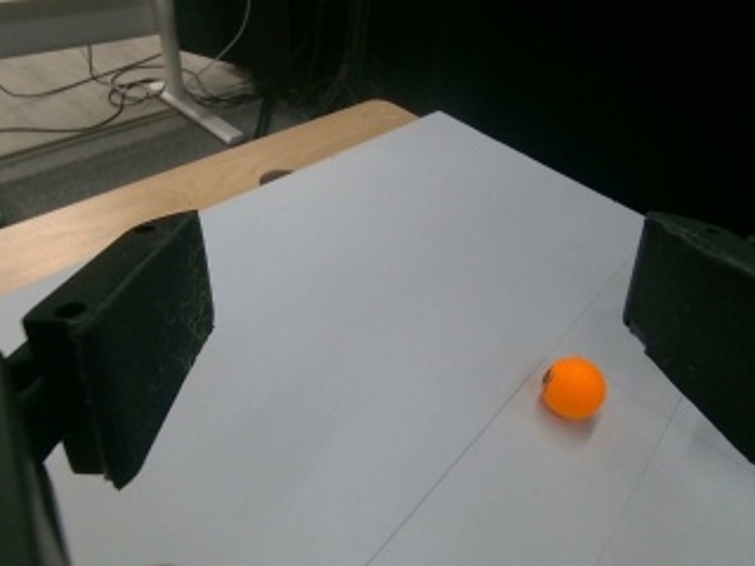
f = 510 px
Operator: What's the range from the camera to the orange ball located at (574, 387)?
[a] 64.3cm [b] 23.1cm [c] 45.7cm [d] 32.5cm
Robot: [d]
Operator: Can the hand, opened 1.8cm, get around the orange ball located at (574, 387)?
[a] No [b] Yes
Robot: [a]
